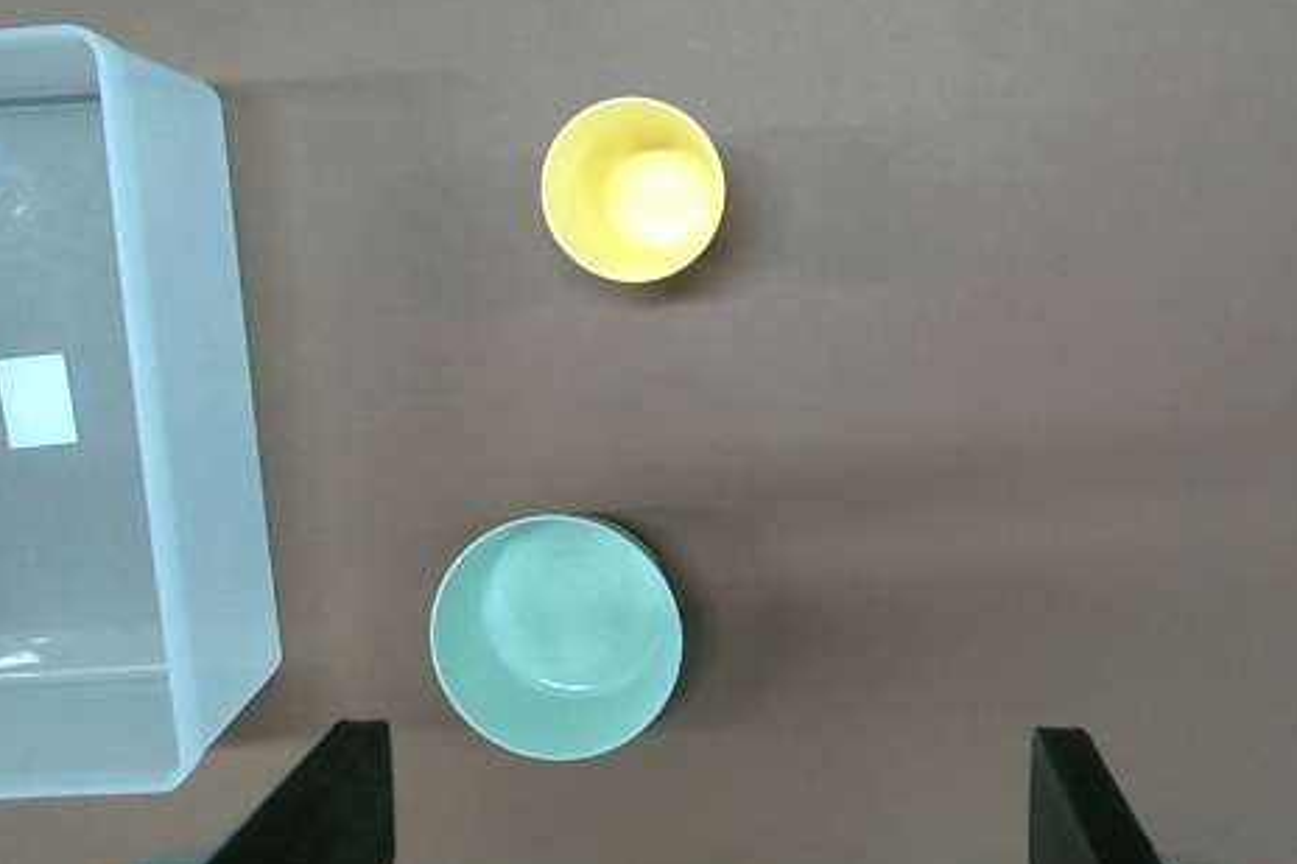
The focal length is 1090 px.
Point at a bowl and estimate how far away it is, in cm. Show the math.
Position in the image: (557, 630)
Endpoints: (431, 637), (680, 637)
Size in the image = 680 - 431 = 249 px
Real size ≈ 12.3 cm
Depth = focal length × real size / size in the image = 1090 × 12.3 / 249 = 53.8 cm
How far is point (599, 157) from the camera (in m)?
0.51
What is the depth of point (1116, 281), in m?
0.54
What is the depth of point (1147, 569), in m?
0.56
